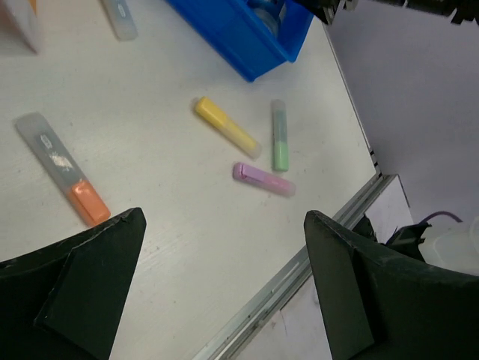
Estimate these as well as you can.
Prompt: Operator question: is the orange highlighter near 34,127 on the right of the gripper?
Response: No

Prompt: how far ahead along the gripper direction is the orange highlighter near 34,127
[cm]
Response: 12.5 centimeters

Prompt: How close are the fingertips to the blue tray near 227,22, distance-wise (cm)?
Response: 32.0 centimeters

